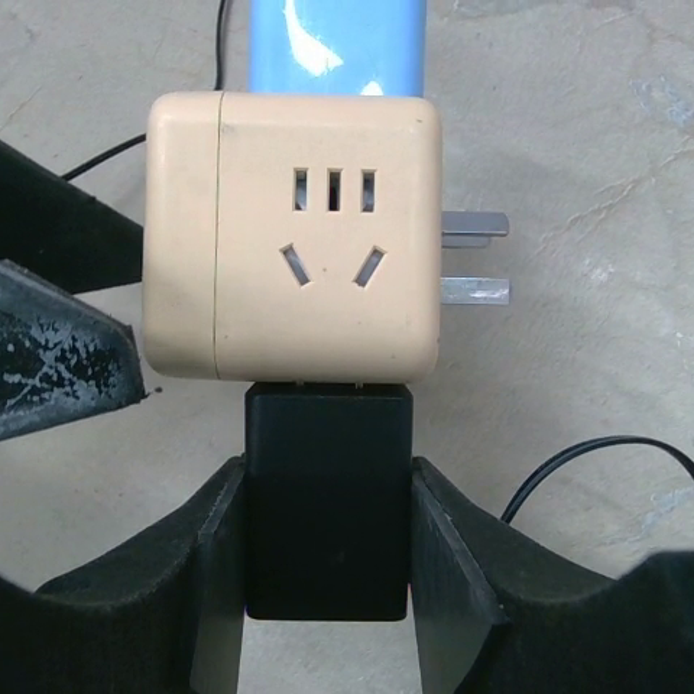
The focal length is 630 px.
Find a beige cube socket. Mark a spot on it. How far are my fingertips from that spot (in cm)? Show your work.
Where the fingertips would meet: pixel (330, 467), depth ~ 14.8 cm
Beige cube socket: pixel (294, 227), depth ~ 11.6 cm
Ahead = object depth - fingertip depth = 11.6 - 14.8 = -3.2 cm
Right of the fingertips ~ -0.6 cm
Down from the fingertips ~ -5.0 cm
Distance = sqrt(ahead**2 + right**2 + down**2) = sqrt((-3.2)**2 + (-0.6)**2 + (-5.0)**2) = 6.0 cm
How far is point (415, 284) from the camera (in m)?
0.117
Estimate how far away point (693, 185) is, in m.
0.201
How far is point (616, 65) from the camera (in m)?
0.216
